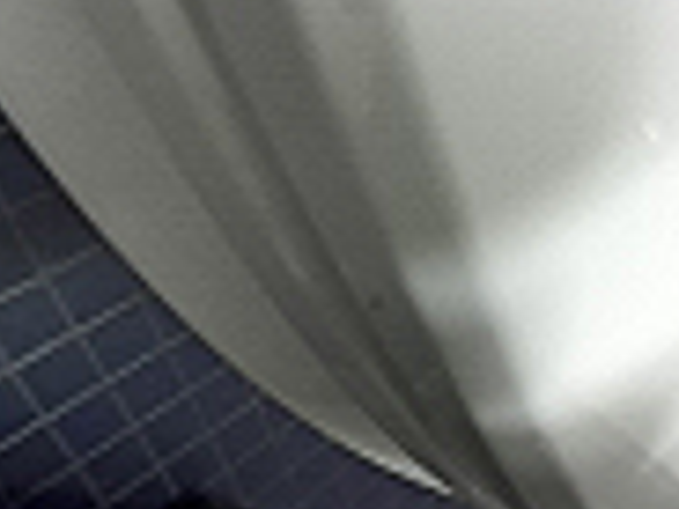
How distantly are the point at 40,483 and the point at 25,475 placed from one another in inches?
0.54

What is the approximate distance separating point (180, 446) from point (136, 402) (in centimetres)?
6.7

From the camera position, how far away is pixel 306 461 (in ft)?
2.328

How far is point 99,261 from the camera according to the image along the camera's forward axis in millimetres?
530

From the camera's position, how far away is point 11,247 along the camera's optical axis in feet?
1.609

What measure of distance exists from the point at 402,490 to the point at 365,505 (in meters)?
0.059

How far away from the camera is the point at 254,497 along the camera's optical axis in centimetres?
67.7

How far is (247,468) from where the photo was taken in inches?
26.04

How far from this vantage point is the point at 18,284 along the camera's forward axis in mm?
498

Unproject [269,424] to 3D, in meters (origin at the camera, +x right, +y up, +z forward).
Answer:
(-0.070, -0.171, 0.666)

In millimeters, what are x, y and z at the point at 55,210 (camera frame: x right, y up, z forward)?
(-203, 31, 501)

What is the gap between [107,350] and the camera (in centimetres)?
54.9

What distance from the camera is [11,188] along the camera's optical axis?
48.2 cm

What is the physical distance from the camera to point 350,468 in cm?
75.1

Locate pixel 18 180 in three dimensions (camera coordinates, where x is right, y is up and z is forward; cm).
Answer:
(-22.0, 5.0, 48.3)
